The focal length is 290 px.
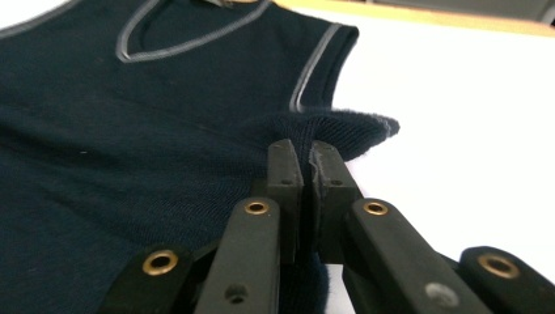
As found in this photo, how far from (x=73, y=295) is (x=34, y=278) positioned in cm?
2.6

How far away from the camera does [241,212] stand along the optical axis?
0.071 metres

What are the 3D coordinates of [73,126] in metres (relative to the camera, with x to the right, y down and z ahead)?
(-0.145, -0.022, 0.201)

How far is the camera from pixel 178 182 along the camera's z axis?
163 mm

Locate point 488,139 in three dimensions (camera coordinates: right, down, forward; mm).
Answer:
(146, -12, 195)

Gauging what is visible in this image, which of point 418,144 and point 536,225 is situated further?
point 418,144

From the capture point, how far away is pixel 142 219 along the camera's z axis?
0.459 feet

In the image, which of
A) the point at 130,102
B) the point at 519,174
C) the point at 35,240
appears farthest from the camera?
the point at 130,102

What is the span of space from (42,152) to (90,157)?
40mm

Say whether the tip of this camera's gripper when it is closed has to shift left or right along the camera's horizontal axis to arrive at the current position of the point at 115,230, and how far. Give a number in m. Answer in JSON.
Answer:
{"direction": "left", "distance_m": 0.088}

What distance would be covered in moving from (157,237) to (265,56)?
196 mm

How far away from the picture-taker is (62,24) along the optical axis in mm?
329

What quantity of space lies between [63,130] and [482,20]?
1.515ft

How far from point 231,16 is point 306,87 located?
166 millimetres

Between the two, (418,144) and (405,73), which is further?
(405,73)

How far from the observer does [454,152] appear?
18.8 centimetres

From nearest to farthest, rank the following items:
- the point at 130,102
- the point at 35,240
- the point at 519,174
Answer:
the point at 35,240 < the point at 519,174 < the point at 130,102

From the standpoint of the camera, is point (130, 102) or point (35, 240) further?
point (130, 102)

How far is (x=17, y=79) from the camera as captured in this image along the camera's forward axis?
9.88 inches

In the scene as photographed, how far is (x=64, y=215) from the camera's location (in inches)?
6.12

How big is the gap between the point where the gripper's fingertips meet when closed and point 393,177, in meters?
0.090

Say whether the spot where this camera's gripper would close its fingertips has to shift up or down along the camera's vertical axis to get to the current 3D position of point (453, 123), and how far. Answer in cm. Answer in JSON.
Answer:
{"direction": "up", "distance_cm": 3.1}

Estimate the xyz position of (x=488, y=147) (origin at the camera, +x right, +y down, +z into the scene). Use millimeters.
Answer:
(143, -6, 190)

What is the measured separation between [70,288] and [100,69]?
0.698 ft

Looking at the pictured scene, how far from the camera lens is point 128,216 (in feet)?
0.473

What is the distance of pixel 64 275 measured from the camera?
119 millimetres

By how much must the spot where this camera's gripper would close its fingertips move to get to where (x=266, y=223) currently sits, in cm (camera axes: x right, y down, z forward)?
(-1.1, 0.9, -4.5)
